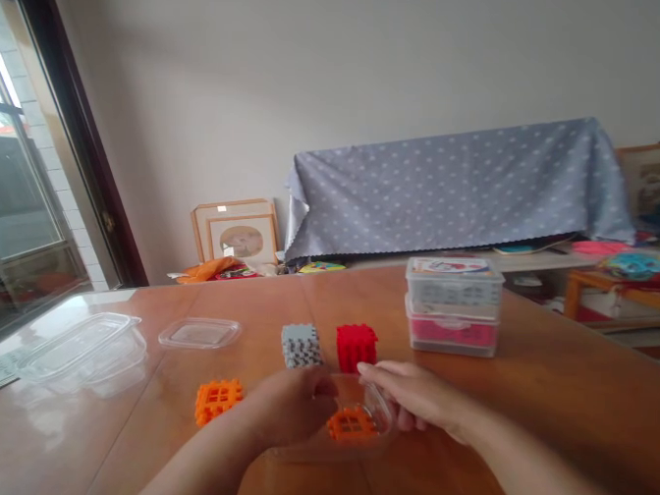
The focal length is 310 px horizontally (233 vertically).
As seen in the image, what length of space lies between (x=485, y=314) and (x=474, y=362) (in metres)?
0.119

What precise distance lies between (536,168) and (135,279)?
214.6cm

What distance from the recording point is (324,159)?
4.782ft

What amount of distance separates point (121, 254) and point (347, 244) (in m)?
1.214

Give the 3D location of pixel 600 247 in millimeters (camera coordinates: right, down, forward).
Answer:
(1207, -8, 1837)

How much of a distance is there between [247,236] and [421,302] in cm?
138.3

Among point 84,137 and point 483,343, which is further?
point 84,137

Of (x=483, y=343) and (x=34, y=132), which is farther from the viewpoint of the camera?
(x=34, y=132)

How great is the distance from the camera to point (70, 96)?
1.128m

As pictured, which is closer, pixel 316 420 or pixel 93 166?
pixel 316 420

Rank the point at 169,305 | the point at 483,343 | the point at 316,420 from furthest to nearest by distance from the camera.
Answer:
the point at 169,305, the point at 483,343, the point at 316,420

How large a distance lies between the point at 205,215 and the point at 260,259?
46.9cm

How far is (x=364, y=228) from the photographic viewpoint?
5.389 feet

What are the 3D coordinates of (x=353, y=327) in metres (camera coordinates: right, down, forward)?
(0.032, 0.168, 0.530)

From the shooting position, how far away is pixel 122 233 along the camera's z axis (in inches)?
57.99

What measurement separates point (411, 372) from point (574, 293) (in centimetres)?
160.0

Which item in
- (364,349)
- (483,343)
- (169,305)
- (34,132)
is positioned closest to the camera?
(364,349)

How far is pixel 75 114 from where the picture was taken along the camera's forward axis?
1.157m

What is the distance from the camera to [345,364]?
525 mm

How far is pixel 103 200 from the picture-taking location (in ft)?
4.443

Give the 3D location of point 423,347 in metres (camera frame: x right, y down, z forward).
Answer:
(0.146, 0.221, 0.590)

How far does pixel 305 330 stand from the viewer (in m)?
0.504

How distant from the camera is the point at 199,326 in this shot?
659 mm
